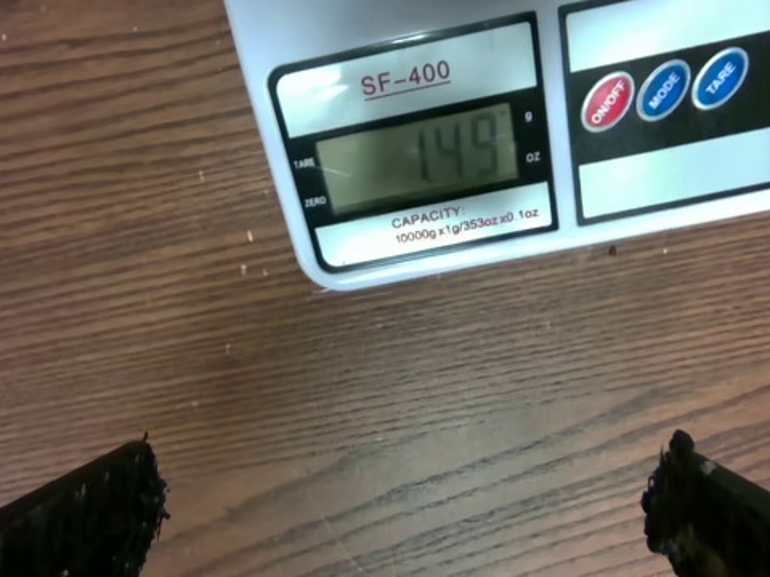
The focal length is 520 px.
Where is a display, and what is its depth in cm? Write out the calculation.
Position in the image: (424, 159)
Opposite edges: (324, 179), (514, 140)
Size in pixels = √((514 - 324)² + (179 - 140)²) = 194 px
Physical size ≈ 5.2 cm
Depth = focal length × physical size / size in pixels = 520 × 5.2 / 194 = 13.9 cm
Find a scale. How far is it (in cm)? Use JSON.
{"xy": [496, 130], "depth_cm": 13.6}
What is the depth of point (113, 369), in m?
0.17
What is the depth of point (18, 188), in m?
0.16
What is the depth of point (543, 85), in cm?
13.2
